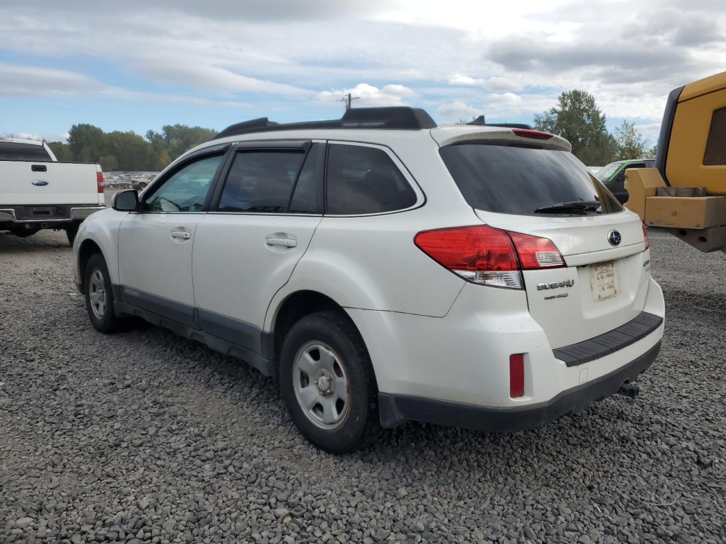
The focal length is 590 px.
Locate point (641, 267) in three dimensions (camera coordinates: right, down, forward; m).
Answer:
(1.57, -0.03, 3.33)

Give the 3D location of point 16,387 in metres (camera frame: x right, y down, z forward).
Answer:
(-2.42, 0.80, 4.10)

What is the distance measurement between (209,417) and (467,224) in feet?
6.90

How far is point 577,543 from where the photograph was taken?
2477 millimetres

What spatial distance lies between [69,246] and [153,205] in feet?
28.4

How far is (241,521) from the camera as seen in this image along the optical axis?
261cm

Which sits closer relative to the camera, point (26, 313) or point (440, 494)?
point (440, 494)

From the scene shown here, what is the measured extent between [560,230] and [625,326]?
2.65 ft

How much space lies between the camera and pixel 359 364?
2.86 m

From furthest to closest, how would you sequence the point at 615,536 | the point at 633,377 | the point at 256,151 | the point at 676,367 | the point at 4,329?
the point at 4,329, the point at 676,367, the point at 256,151, the point at 633,377, the point at 615,536

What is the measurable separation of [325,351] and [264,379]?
1.41 m

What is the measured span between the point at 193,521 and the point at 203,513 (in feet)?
0.21

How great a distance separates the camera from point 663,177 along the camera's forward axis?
6332mm

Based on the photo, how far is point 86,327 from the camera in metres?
5.61

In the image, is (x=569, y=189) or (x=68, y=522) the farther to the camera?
(x=569, y=189)

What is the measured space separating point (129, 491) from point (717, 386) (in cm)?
391

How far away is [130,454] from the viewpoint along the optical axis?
3174 millimetres

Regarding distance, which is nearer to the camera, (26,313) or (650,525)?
(650,525)

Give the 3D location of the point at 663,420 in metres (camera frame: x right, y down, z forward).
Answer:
(1.85, 0.92, 3.62)

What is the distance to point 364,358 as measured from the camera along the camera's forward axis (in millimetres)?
2887

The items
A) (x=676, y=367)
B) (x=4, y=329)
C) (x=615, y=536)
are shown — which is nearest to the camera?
(x=615, y=536)

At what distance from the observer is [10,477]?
293 centimetres

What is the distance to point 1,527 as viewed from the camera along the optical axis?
2.54 m
